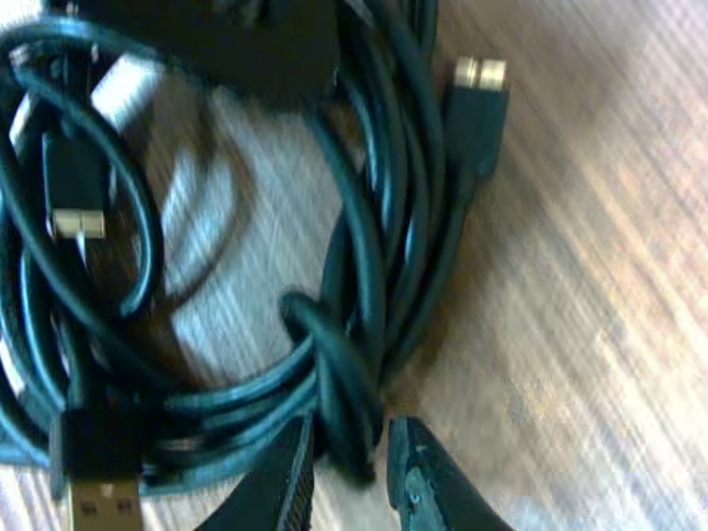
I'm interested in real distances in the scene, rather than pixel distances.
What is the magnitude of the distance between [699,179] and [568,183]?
0.091 feet

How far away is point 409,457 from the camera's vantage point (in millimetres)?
79

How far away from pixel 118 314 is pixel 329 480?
0.07 m

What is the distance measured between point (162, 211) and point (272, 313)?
0.04 m

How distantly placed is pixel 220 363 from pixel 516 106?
101 millimetres

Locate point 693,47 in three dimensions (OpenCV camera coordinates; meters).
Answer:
(0.078, -0.050, 0.108)

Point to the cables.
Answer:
(185, 394)

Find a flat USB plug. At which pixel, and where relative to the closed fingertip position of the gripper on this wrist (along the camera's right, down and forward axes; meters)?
[99,494], offset (-0.057, 0.017, 0.011)

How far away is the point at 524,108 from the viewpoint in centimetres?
11.6

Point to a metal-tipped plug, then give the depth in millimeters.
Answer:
(480, 74), 113 millimeters

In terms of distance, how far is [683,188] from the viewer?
106 mm

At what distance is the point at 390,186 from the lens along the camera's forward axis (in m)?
0.10

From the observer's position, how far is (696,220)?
105 millimetres

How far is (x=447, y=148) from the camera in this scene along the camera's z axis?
109 mm

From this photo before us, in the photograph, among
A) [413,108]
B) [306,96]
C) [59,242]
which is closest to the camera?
[306,96]

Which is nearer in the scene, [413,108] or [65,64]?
[413,108]

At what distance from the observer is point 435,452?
7.5cm

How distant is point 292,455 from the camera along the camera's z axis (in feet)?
0.25

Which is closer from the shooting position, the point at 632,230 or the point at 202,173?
the point at 632,230

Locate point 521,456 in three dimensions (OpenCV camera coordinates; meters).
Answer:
(0.038, 0.044, 0.109)
